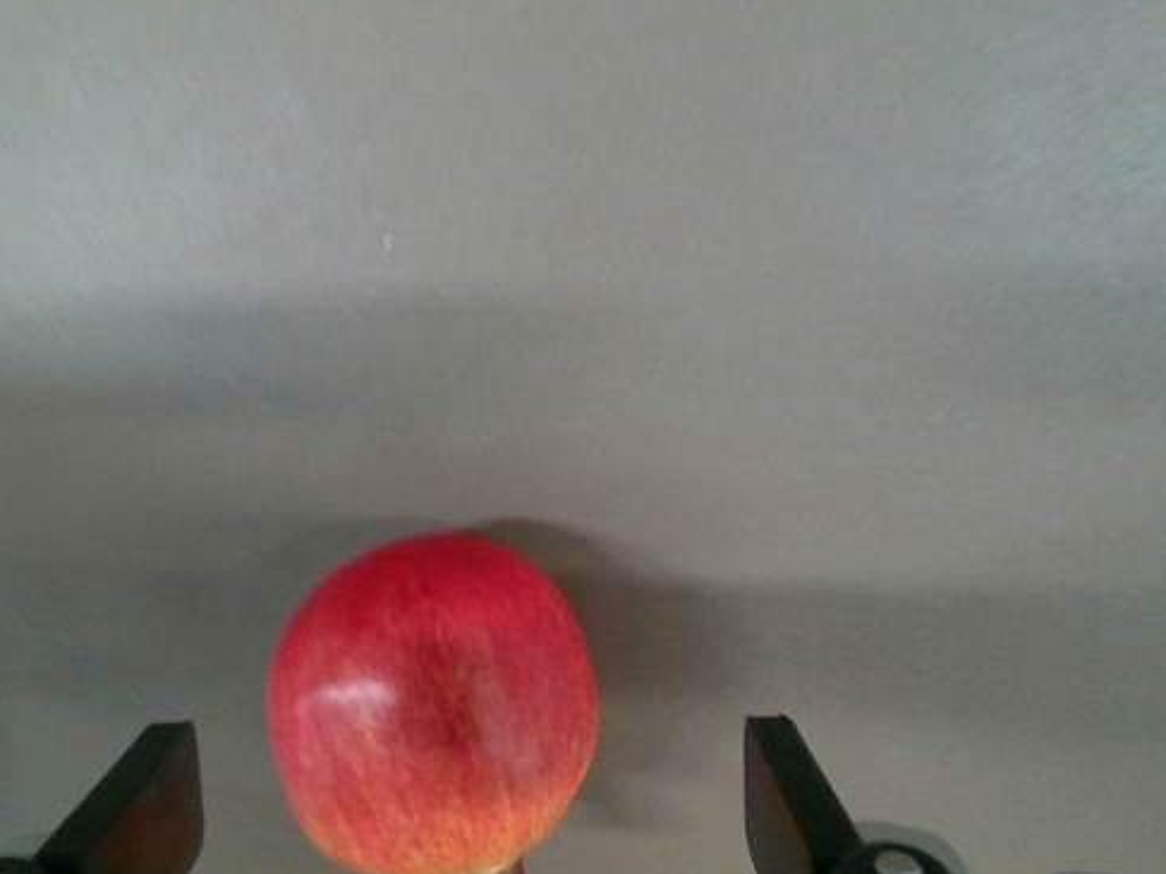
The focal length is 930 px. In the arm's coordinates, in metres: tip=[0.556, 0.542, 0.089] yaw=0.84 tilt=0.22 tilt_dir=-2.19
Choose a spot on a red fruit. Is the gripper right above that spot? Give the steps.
Red fruit: at (434, 705)
Spot straight below the gripper: (509, 672)
Error right in the image ≈ -0.013 m
Error up in the image ≈ -0.005 m
Image right, in the arm's axes = (cos(yaw), sin(yaw)) = (cos(0.84), sin(0.84)) = (0.667, 0.745)
Image up, in the arm's axes = (-sin(yaw), cos(yaw)) = (-0.745, 0.667)
Move = error right × image right + error up × image up = -0.013 × (0.667, 0.745) + (-0.005) × (-0.745, 0.667) = (-0.005, -0.013) m
Target = tip + move = (0.556, 0.542) + (-0.005, -0.013) = (0.551, 0.529) m
Distance to move = √((-0.005)² + (-0.013)²) = 0.014 m
Lined up (within 0.02 m)? 0.014 < 0.02, so yes
